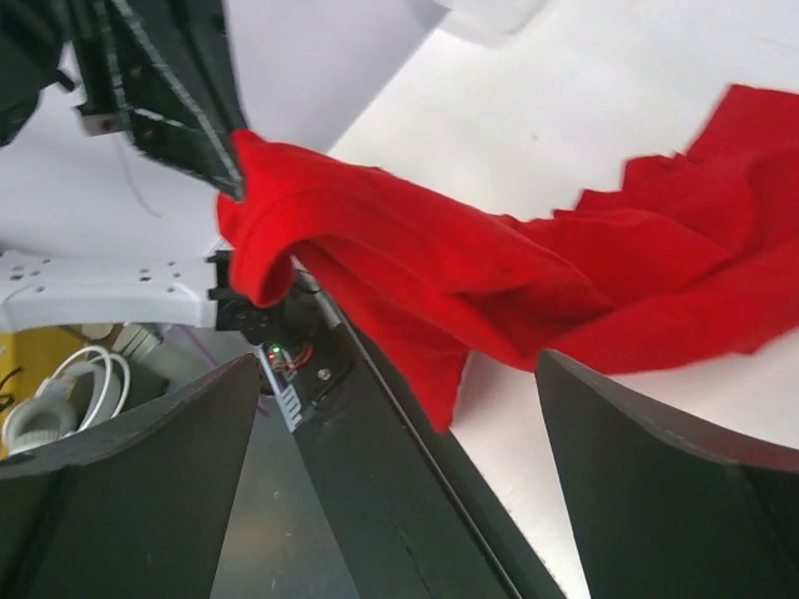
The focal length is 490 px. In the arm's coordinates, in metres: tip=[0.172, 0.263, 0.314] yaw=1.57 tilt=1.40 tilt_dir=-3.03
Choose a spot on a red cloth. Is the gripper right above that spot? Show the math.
Red cloth: pixel (669, 271)
Where the gripper would land: (614, 478)
Gap right in the picture ≈ 0.076 m
Gap up in the picture ≈ 0.141 m
Picture right, in the arm's axes = (cos(yaw), sin(yaw)) = (cos(1.57), sin(1.57)) = (0.001, 1.000)
Picture up, in the arm's axes = (-sin(yaw), cos(yaw)) = (-1.000, 0.001)
Move = gap right * picture right + gap up * picture up = 0.076 * (0.001, 1.000) + 0.141 * (-1.000, 0.001) = (-0.141, 0.076) m
New position = tip + move = (0.172, 0.263) + (-0.141, 0.076) = (0.031, 0.339) m
Distance to move = sqrt((-0.141)^2 + 0.076^2) = 0.160 m
Lined up (within 0.02 m)? 0.160 >= 0.02, so no
